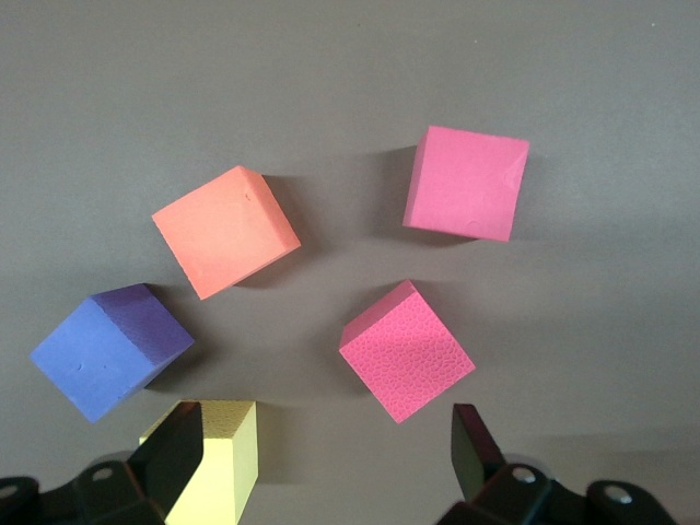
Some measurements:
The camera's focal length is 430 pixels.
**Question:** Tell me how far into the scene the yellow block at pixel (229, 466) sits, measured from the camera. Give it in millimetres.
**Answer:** about 268 millimetres

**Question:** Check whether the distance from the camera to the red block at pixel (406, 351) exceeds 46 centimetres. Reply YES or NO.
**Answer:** NO

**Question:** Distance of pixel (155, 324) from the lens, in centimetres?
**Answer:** about 29.5 centimetres

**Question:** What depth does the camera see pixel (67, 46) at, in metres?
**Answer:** about 0.305 metres

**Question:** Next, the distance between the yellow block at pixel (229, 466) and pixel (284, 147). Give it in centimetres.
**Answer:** about 22.0 centimetres

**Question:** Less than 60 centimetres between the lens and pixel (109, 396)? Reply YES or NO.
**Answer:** YES

